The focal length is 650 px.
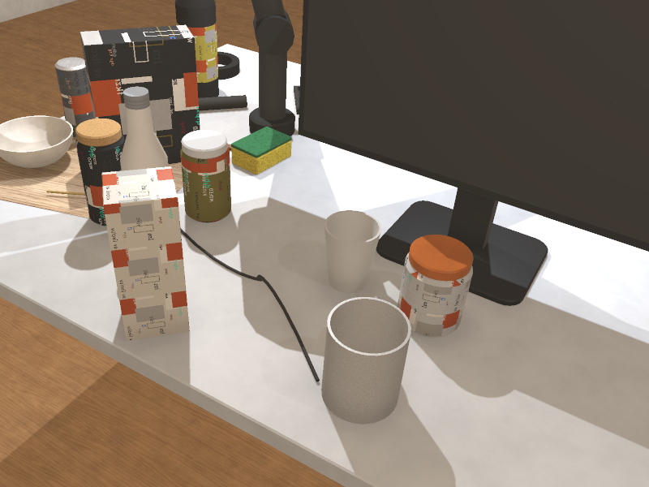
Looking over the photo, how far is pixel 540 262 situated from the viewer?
92.6 cm

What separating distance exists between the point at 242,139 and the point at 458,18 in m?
0.457

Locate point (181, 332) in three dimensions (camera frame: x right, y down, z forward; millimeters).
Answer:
(-174, 108, 783)

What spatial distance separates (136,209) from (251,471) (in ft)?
3.423

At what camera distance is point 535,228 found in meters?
1.013

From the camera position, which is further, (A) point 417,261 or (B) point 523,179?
(B) point 523,179

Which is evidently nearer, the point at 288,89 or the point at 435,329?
the point at 435,329

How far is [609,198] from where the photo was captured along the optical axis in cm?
79.5

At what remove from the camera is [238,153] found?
3.590 ft

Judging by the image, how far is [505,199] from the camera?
2.854 ft

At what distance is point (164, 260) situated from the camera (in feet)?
2.343

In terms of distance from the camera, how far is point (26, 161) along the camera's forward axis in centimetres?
102.7

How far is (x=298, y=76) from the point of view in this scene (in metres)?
1.447

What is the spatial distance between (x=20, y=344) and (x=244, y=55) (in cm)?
102.7

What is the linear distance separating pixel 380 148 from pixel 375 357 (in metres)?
0.393

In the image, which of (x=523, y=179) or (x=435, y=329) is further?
(x=523, y=179)

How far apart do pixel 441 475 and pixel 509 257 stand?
385mm

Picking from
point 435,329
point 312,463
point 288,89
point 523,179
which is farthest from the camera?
point 288,89

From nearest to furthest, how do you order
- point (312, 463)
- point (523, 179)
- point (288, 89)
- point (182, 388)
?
point (312, 463)
point (182, 388)
point (523, 179)
point (288, 89)

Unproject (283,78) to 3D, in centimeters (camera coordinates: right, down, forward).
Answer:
(-7.3, -29.3, 114.7)

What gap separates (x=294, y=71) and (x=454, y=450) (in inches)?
40.38

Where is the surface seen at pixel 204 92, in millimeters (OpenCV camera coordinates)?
(-243, -305, 1302)

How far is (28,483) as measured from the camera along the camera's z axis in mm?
1477
